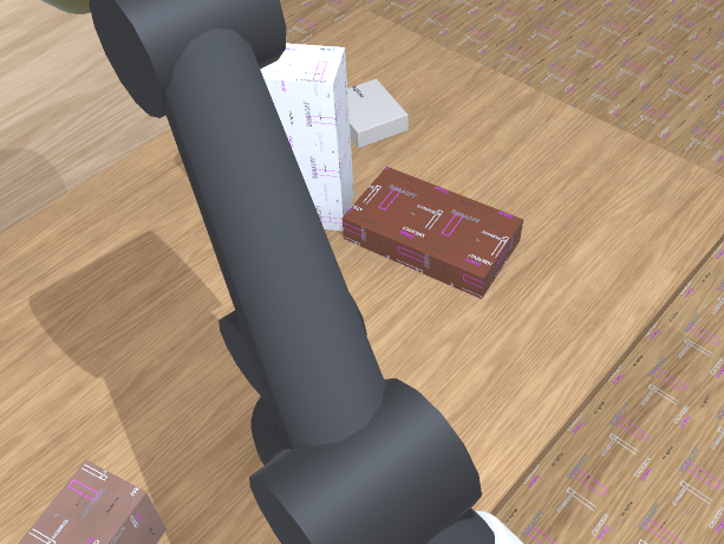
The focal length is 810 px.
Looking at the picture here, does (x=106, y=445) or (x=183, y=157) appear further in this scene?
(x=106, y=445)

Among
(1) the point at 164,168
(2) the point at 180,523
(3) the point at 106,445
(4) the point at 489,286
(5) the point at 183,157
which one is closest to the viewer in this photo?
(5) the point at 183,157

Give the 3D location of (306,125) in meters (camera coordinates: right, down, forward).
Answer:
(-0.057, -0.151, 0.834)

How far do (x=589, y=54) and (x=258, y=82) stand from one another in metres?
2.305

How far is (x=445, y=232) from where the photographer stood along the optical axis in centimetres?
89.1

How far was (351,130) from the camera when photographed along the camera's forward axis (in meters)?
1.042

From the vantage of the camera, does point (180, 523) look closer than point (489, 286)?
Yes

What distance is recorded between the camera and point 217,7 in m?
0.460

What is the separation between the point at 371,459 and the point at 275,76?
20.15 inches

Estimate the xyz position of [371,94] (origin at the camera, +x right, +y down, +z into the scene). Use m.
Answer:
(0.013, -0.237, 1.072)

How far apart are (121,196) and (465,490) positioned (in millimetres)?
726

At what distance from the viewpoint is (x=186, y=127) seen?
0.449m

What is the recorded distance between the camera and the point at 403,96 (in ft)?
3.641

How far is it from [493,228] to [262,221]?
1.668ft

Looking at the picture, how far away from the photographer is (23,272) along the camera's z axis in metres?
0.925

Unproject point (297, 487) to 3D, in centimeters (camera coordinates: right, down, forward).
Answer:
(-3.0, 10.0, 37.4)

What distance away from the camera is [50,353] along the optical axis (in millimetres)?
850

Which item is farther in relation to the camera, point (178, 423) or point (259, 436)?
point (178, 423)

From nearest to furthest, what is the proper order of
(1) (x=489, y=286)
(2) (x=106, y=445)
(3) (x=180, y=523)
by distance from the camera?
(3) (x=180, y=523)
(2) (x=106, y=445)
(1) (x=489, y=286)

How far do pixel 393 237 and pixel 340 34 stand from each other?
0.458 meters

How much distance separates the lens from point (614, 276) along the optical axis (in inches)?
35.02

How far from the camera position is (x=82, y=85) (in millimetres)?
1309

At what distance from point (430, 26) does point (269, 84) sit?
2.014 m
